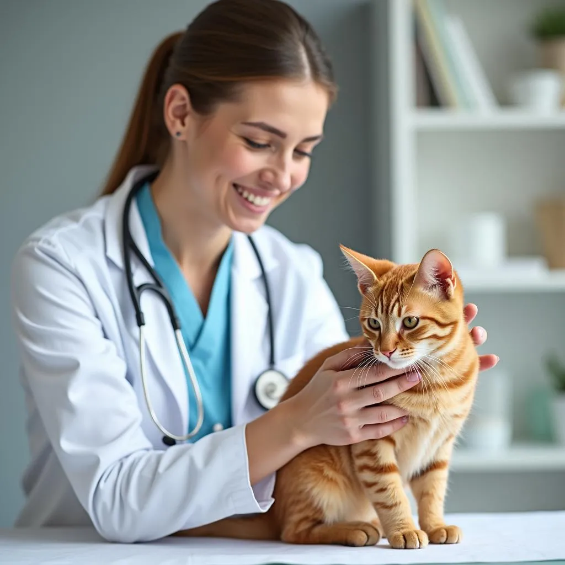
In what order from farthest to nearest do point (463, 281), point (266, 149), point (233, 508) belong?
point (463, 281) > point (266, 149) > point (233, 508)

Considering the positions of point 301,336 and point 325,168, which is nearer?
point 301,336

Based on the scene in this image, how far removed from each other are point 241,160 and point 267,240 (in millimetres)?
357

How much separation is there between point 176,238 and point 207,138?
0.83 feet

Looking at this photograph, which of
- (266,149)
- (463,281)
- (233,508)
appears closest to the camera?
(233,508)

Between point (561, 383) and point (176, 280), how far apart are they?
4.59 feet

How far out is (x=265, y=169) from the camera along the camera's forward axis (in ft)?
4.51

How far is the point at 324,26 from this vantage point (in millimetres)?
2381

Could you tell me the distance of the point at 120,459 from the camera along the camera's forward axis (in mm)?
1171

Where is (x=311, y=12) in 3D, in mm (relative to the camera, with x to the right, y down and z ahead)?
(95, -883, 2371)

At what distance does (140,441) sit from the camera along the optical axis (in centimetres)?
122

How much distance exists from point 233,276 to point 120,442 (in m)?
0.49

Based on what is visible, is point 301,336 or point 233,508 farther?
point 301,336

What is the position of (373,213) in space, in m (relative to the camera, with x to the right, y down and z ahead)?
(0.30, -0.23, 2.40)

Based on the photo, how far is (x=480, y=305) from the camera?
2459mm

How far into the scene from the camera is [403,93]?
215cm

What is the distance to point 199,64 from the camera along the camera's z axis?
141 centimetres

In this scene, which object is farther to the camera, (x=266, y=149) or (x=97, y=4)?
(x=97, y=4)

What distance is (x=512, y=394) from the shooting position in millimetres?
2451

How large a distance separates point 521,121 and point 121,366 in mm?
1521

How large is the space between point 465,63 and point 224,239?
1.07m

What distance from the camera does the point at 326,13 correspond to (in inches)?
93.7

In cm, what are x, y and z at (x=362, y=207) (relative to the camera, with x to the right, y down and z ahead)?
(27, -25, 242)
